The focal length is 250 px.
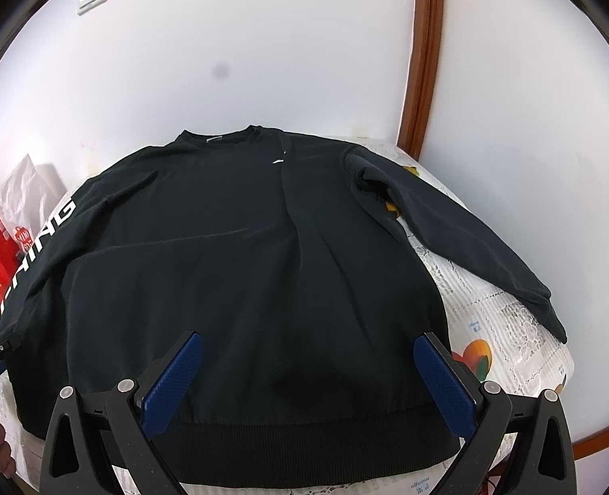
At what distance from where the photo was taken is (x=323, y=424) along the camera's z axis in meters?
0.156

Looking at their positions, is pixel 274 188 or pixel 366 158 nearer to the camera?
pixel 274 188

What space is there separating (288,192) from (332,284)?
17.5 cm

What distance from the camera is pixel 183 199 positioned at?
359mm

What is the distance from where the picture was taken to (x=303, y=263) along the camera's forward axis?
0.262m

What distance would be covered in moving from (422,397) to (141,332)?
263 millimetres

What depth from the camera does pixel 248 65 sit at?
16.90 inches

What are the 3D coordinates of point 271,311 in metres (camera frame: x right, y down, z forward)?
(-0.030, 0.059, 0.220)

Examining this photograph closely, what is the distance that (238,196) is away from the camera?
361 millimetres

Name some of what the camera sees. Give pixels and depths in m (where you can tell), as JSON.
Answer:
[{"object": "lace-covered table", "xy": [501, 329]}, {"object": "matt black cotton-like sweatshirt", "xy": [223, 269], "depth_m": 0.250}]

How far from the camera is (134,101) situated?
15.36 inches

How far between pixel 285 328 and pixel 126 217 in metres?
0.326

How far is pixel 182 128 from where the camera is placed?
0.489 m

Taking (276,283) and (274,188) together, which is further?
(274,188)

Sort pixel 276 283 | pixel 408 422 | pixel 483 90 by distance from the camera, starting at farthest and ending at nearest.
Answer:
1. pixel 483 90
2. pixel 276 283
3. pixel 408 422

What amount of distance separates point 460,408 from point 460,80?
27.02 inches

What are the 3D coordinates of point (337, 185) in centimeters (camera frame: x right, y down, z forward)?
(5.2, -9.8, 38.1)

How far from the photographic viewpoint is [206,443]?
0.445ft
